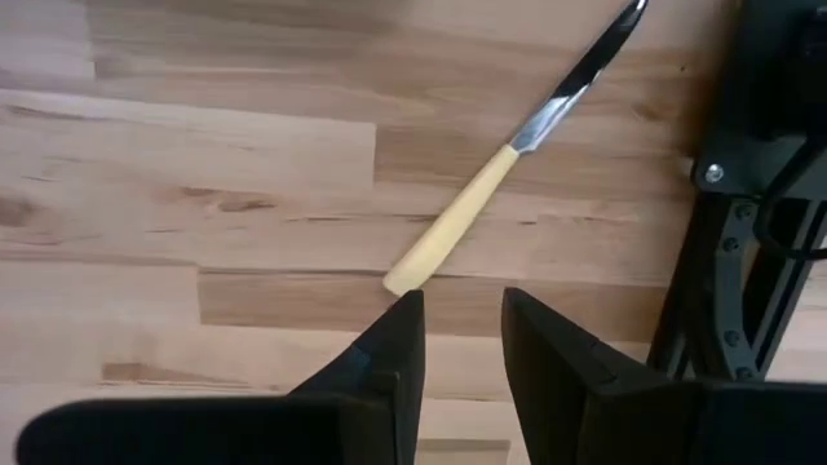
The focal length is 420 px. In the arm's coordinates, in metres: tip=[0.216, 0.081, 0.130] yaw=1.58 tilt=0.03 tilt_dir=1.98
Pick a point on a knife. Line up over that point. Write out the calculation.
Knife: pixel (517, 155)
Where the gripper would land: (431, 180)
Error right in the image ≈ 0.050 m
Error up in the image ≈ 0.015 m
Image right, in the arm's axes = (cos(yaw), sin(yaw)) = (cos(1.58), sin(1.58)) = (-0.009, 1.000)
Image up, in the arm's axes = (-sin(yaw), cos(yaw)) = (-1.000, -0.009)
Move = error right × image right + error up × image up = 0.050 × (-0.009, 1.000) + 0.015 × (-1.000, -0.009) = (-0.015, 0.050) m
Target = tip + move = (0.216, 0.081) + (-0.015, 0.050) = (0.201, 0.131) m
Distance to move = √((-0.015)² + 0.050²) = 0.052 m
Lined up before moving (within 0.02 m)? 0.052 ≥ 0.02, so no
